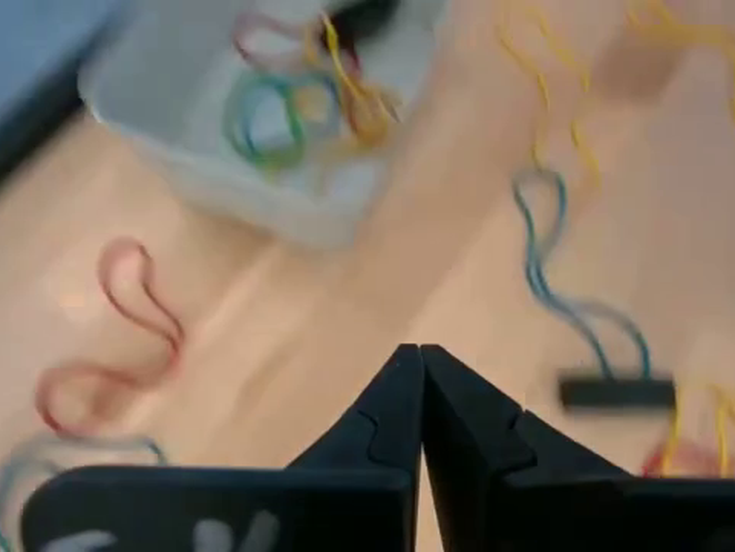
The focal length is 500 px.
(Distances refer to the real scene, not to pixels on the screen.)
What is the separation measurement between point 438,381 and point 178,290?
0.22 meters

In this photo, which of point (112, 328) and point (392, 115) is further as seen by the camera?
point (392, 115)

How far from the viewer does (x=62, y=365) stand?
25.8 centimetres

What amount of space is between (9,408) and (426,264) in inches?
9.28

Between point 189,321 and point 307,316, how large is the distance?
2.55 inches

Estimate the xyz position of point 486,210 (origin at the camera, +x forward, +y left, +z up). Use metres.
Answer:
(0.304, -0.072, 0.040)

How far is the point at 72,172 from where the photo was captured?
292mm

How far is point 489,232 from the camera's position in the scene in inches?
11.81

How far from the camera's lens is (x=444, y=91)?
0.33 metres

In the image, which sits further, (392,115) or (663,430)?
(392,115)

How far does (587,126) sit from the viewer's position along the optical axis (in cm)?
32.8

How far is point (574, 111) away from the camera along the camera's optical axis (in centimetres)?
33.1

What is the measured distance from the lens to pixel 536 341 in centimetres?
28.2

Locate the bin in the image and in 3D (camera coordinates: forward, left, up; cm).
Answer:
[264,114], at (30.9, 6.5, 10.1)

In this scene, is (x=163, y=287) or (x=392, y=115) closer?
(x=163, y=287)

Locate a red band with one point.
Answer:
[178, 347]

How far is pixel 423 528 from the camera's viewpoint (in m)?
0.25

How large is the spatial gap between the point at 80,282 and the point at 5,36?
0.580ft

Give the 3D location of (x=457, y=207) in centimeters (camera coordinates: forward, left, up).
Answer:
(30.3, -5.4, 4.1)
